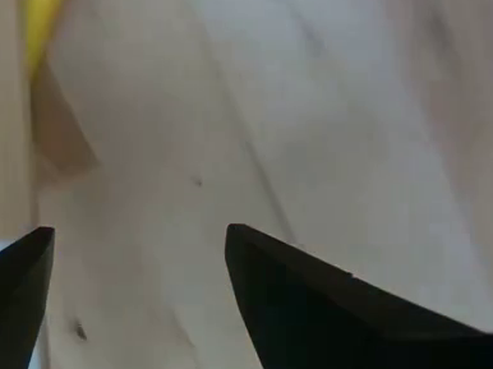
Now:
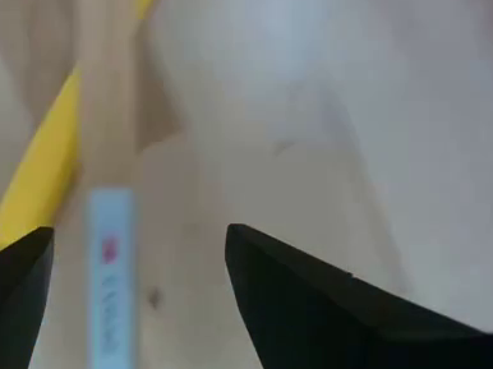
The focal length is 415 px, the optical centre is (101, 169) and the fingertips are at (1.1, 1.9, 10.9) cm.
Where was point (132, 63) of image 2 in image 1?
[25, 97]
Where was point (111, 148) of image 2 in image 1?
[9, 192]
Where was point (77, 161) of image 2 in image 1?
out of view
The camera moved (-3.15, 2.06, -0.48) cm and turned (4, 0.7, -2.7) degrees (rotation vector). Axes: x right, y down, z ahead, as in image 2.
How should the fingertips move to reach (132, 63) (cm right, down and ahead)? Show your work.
In image 1: (25, 97)
Lens distortion: small
Without the rotation = (25, 97) rotated by (-4, -0.7, 2.7) degrees = (23, 123)
Disparity in x = 23 − 132 = -109 px
Pixels from centre = 23 − 101 = -78 px
Depth = (focal length × move right − pixels from centre × move ahead) ÷ disparity = (415 × (-3.15) − (-78) × (-0.48)) ÷ (-109) = (-1307.25 − 37.44) ÷ (-109) = -1344.69 ÷ (-109) = 12.3 cm
Right of the camera = (x − centre x) × depth ÷ focal length = (132 − 101) × 12.3 ÷ 415 = 0.9 cm
Down from the camera = (y − centre y) × depth ÷ focal length = (63 − 169) × 12.3 ÷ 415 = -3.1 cm
Offset = (right, down, depth) − fingertips = (0.9, -3.1, 12.3) − (1.1, 1.9, 10.9) = (-0.2, -5.0, 1.4) cm
Between the fingers? no
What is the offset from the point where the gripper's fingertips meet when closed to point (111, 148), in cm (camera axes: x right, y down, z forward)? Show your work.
In image 1: (9, 192)
Lens distortion: small
Without the rotation = (9, 192) rotated by (-4, -0.7, 2.7) degrees = (1, 217)
Disparity in x = 1 − 111 = -110 px
Pixels from centre = 1 − 101 = -100 px
Depth = (focal length × move right − pixels from centre × move ahead) ÷ disparity = (415 × (-3.15) − (-100) × (-0.48)) ÷ (-110) = (-1307.25 − 48) ÷ (-110) = -1355.25 ÷ (-110) = 12.3 cm
Right of the camera = (x − centre x) × depth ÷ focal length = (111 − 101) × 12.3 ÷ 415 = 0.3 cm
Down from the camera = (y − centre y) × depth ÷ focal length = (148 − 169) × 12.3 ÷ 415 = -0.6 cm
Offset = (right, down, depth) − fingertips = (0.3, -0.6, 12.3) − (1.1, 1.9, 10.9) = (-0.8, -2.5, 1.4) cm
Between the fingers? no
